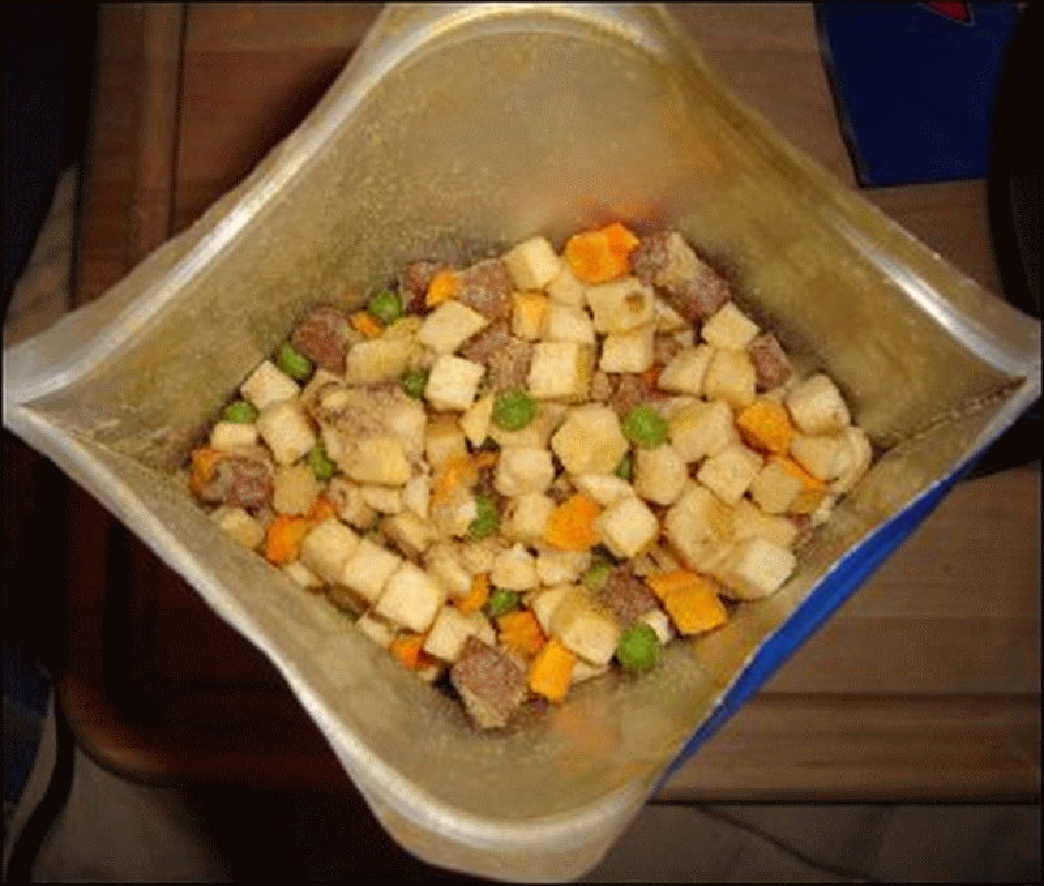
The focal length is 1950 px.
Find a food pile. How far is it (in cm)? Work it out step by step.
Location: (534, 462)
Edges: (189, 483), (868, 441)
Apparent size = √((868 − 189)² + (483 − 441)²) = 680 px
True size ≈ 13.8 cm
Distance from the camera = focal length × true size ÷ apparent size = 1950 × 13.8 ÷ 680 = 39.6 cm
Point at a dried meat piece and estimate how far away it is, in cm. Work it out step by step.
Location: (679, 275)
Edges: (641, 242), (718, 308)
Apparent size = √((718 − 641)² + (308 − 242)²) = 101 px
True size ≈ 2.1 cm
Distance from the camera = focal length × true size ÷ apparent size = 1950 × 2.1 ÷ 101 = 40.5 cm
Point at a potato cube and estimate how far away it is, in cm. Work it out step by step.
Location: (590, 440)
Edges: (555, 452), (621, 431)
Apparent size = √((621 − 555)² + (452 − 431)²) = 69 px
True size ≈ 1.4 cm
Distance from the camera = focal length × true size ÷ apparent size = 1950 × 1.4 ÷ 69 = 39.6 cm
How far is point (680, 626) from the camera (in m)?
0.387
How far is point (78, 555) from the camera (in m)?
0.450
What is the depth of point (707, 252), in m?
0.407
